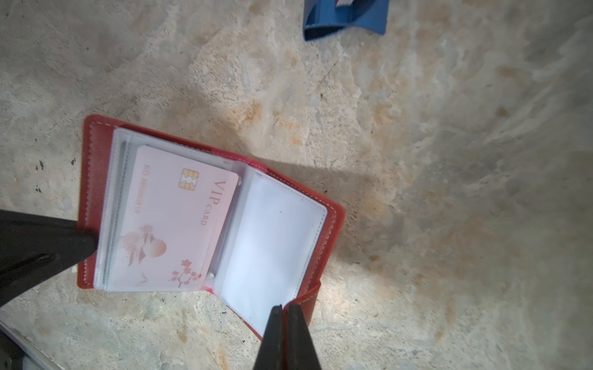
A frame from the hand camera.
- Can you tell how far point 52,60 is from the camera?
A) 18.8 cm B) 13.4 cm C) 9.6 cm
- A) 18.8 cm
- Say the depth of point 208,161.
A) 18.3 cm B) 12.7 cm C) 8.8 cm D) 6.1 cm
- B) 12.7 cm
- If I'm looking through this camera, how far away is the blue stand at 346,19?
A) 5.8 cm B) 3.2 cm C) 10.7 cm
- C) 10.7 cm
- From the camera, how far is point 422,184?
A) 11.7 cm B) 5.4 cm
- A) 11.7 cm
